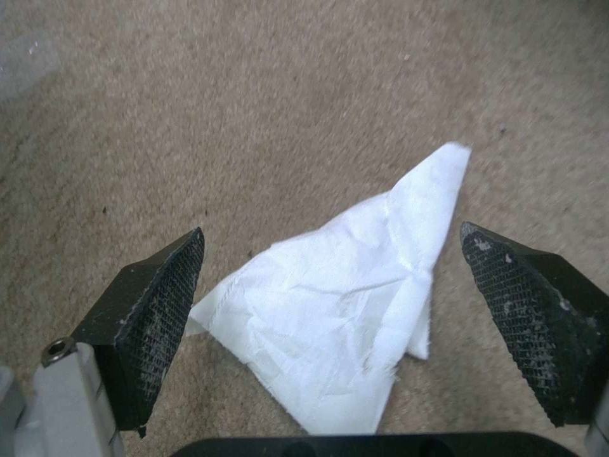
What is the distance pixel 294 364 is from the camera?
0.444 ft

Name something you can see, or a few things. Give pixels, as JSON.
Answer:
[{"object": "crumpled white paper scrap", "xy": [342, 299]}]

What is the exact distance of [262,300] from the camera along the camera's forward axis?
0.14 meters
